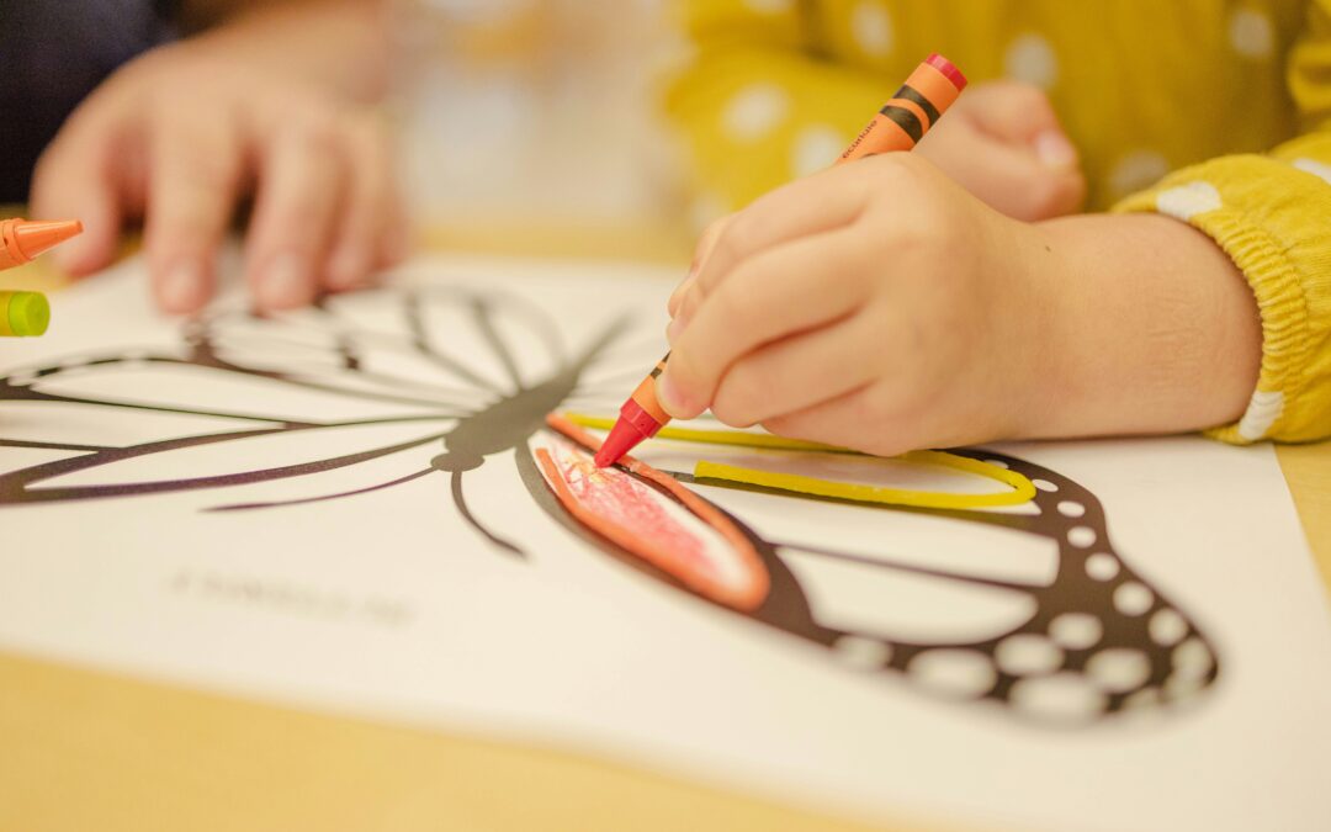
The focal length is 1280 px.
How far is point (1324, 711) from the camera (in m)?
0.16
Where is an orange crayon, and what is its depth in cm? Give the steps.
Pixel: (871, 142)
Endpoints: (597, 461), (952, 65)
Span in the image = √((952 − 597)² + (461 − 65)²) = 532 px
Real span ≈ 8.5 cm
Distance = focal length × real span ÷ span in the image = 1280 × 8.5 ÷ 532 = 20.5 cm
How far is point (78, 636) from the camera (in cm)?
16.9
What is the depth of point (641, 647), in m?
0.16
